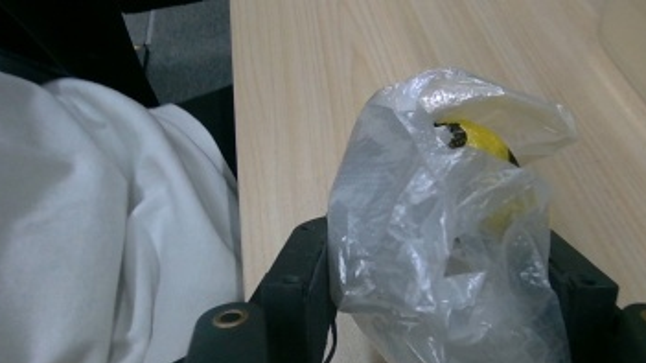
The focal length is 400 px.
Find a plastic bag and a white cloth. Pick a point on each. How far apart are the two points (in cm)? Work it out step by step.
Plastic bag: at (440, 233), depth ≈ 7.4 cm
White cloth: at (116, 255), depth ≈ 17.7 cm
Offset across the image ≈ 13.0 cm
Depth offset = 17.7 - 7.4 = 10.3 cm
Total distance = √(offset across the image² + depth offset²) = √(13.0² + 10.3²) = 16.6 cm
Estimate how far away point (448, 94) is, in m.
0.089
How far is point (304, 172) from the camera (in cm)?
17.8
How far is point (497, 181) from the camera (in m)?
0.078
